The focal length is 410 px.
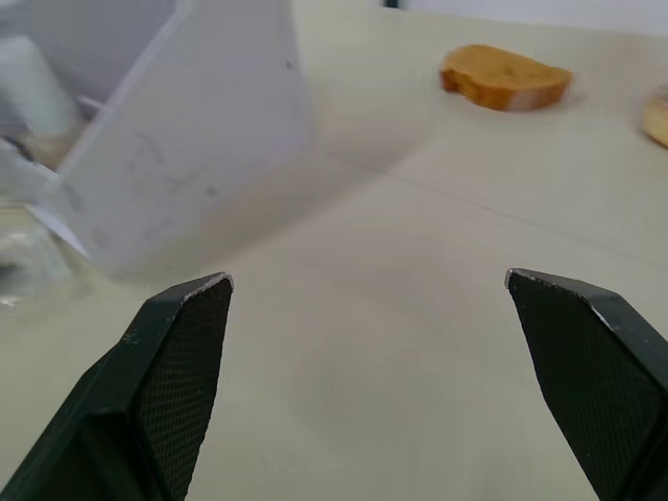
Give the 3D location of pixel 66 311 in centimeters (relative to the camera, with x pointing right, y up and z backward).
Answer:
(-15.3, -3.6, -22.8)

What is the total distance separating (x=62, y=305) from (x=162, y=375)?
0.214 metres

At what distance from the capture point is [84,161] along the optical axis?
208 mm

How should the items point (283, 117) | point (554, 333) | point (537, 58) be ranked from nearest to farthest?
1. point (554, 333)
2. point (283, 117)
3. point (537, 58)

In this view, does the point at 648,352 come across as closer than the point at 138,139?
Yes

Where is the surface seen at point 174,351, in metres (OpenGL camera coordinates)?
(-0.027, -0.017, -0.067)

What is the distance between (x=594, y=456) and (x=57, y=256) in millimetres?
297

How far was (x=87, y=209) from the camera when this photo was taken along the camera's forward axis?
21.9 centimetres

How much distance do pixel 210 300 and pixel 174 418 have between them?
26mm

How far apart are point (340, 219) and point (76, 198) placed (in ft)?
0.488

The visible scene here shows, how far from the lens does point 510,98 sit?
0.351 m

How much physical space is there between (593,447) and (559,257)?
0.567 feet

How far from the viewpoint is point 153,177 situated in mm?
243

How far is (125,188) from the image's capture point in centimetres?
23.1

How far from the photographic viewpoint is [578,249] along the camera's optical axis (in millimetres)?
225

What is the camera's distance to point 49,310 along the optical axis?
0.229m

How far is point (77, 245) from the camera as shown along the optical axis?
253 millimetres

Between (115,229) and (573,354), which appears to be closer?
(573,354)

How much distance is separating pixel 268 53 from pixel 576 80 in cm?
28.1

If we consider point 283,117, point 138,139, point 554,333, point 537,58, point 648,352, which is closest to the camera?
point 648,352

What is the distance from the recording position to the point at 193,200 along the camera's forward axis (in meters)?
0.275

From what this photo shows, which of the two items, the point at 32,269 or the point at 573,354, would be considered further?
the point at 32,269

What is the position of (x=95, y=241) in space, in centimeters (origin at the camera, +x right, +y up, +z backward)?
(-13.8, 0.3, -23.1)
